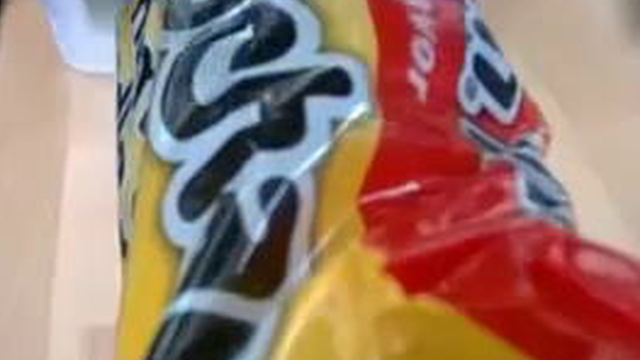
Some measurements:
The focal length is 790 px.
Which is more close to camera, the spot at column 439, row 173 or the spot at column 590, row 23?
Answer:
The spot at column 439, row 173.
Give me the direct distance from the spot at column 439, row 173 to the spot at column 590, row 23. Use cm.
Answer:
42.8cm.
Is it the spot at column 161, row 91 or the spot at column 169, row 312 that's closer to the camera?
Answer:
The spot at column 169, row 312.
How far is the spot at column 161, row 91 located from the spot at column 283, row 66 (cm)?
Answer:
1.7cm.
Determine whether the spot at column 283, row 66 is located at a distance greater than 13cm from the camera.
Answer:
Nope.
